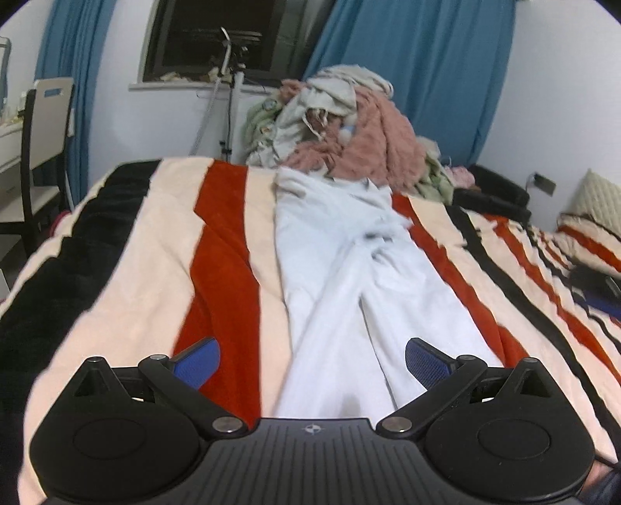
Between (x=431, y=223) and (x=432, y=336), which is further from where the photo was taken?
(x=431, y=223)

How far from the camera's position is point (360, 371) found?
0.805 feet

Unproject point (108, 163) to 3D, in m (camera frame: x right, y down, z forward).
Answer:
(-1.241, -0.654, 1.329)

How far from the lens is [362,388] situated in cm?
23.2

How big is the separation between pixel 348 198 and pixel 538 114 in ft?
6.003

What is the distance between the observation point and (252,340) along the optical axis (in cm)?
25.5

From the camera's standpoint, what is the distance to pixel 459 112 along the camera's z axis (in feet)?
5.325

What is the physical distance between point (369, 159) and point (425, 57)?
1.066 meters

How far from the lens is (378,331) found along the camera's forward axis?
0.289 meters

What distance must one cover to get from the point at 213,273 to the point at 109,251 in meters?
0.133

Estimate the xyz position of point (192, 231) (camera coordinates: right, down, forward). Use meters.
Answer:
(-0.163, -0.054, 0.364)

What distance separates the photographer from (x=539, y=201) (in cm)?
137.4

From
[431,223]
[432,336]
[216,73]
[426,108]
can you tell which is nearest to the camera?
[432,336]

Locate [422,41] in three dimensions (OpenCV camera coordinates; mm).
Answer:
(687, -1456, 1298)

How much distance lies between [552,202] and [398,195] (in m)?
1.383

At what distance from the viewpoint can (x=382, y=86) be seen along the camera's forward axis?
116.8cm

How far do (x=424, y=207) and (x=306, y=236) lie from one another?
0.431 metres

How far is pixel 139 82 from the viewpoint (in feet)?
3.770

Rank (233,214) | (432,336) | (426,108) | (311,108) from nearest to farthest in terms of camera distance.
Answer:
(432,336) < (233,214) < (311,108) < (426,108)

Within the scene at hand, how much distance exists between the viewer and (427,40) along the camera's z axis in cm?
129.0

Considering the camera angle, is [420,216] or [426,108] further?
[426,108]

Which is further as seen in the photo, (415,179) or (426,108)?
(426,108)

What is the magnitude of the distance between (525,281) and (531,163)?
4.694 feet
